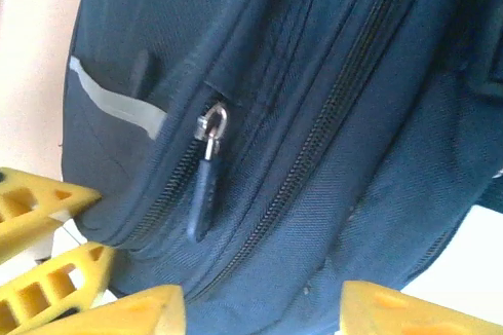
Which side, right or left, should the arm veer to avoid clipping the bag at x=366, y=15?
Left.
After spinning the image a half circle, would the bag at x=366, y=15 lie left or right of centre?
Left.
